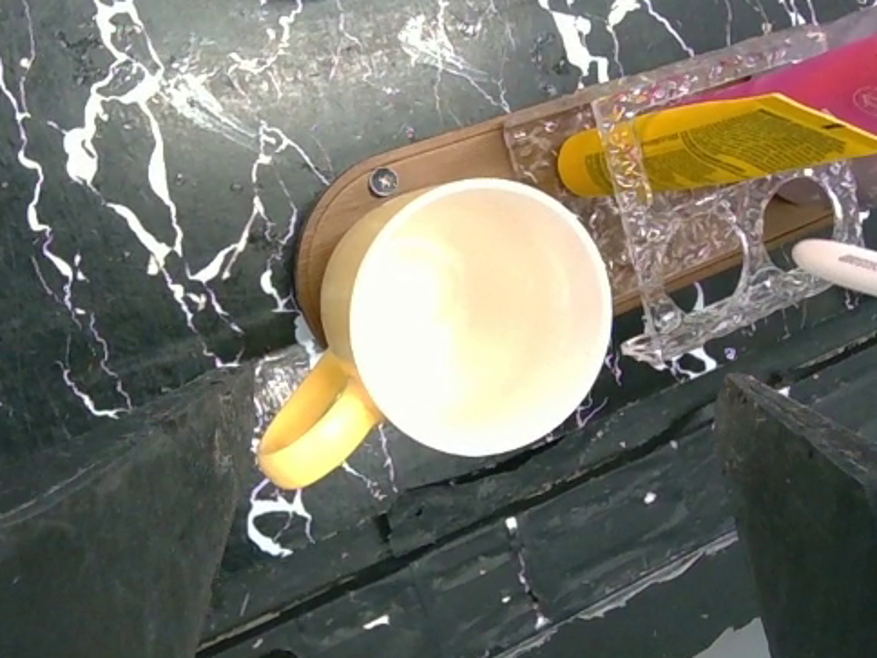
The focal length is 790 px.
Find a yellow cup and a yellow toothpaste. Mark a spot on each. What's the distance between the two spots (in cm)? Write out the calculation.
Yellow cup: at (466, 298), depth: about 23.2 cm
Yellow toothpaste: at (718, 142), depth: about 23.2 cm
Difference in the image plane: about 8.8 cm
Depth difference = 23.2 - 23.2 = 0.0 cm
Straight-line distance = sqrt(difference in the image plane^2 + depth difference^2) = sqrt(8.8^2 + 0.0^2) = 8.8 cm
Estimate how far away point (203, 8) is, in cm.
31.2
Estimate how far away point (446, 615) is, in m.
0.374
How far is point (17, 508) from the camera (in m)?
0.081
